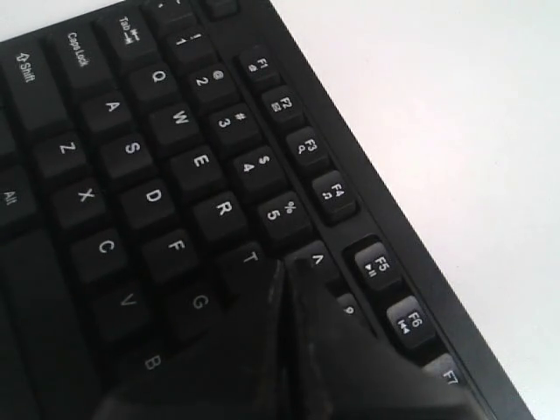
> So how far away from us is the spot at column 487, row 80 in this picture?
Its depth is about 20.1 cm.
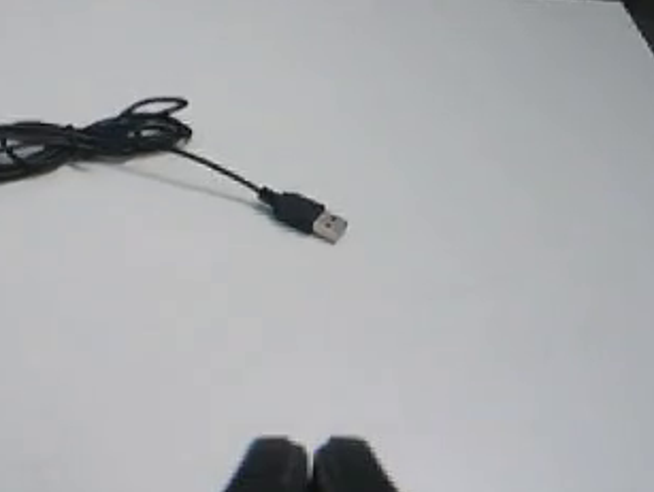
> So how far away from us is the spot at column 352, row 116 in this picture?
Its depth is about 54.2 cm.
